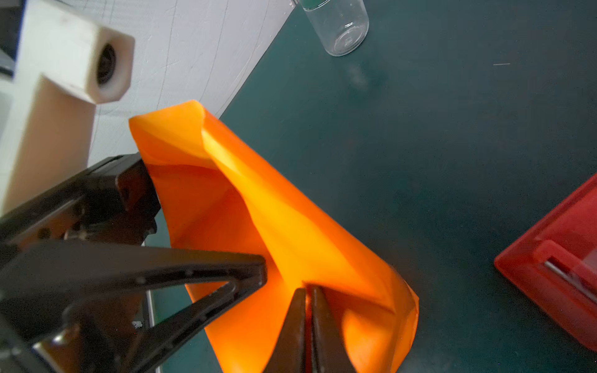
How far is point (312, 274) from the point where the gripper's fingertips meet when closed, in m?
0.010

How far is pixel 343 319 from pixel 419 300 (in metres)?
0.129

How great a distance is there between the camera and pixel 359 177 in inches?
10.27

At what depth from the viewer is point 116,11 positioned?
409mm

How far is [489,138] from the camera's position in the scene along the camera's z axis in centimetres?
20.1

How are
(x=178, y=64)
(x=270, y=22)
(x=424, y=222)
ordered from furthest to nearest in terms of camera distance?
(x=270, y=22), (x=178, y=64), (x=424, y=222)

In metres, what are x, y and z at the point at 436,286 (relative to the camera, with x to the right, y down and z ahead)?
(0.112, 0.086, 0.179)

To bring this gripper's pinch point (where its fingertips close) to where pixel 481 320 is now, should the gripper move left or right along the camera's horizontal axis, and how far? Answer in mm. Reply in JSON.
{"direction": "right", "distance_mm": 133}

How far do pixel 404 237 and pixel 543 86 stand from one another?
183 mm

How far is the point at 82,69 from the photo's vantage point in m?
0.080

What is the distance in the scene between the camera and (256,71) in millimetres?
559

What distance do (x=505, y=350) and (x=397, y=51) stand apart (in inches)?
13.18

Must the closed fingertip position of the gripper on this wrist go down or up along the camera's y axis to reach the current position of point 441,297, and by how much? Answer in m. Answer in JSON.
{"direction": "down", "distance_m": 0.043}

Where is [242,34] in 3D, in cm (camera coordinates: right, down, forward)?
(-17.2, -36.2, 55.6)

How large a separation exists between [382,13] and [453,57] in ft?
0.583

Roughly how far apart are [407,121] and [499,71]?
97 mm

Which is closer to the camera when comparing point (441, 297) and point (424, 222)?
point (441, 297)

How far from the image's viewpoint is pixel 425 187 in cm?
21.5

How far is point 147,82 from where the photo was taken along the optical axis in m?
0.480

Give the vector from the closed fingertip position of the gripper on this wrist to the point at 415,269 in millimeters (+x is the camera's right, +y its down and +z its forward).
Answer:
(101, 27, 98)

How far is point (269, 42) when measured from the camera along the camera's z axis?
0.603 m

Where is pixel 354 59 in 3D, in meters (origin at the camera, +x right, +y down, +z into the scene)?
(0.082, -0.193, 0.358)

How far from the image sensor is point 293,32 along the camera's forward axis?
1.736 feet

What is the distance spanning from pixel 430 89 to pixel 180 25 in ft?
1.772

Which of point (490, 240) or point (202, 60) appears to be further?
point (202, 60)

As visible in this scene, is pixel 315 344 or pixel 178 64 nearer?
pixel 315 344

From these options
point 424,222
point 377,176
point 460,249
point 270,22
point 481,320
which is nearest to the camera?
point 481,320
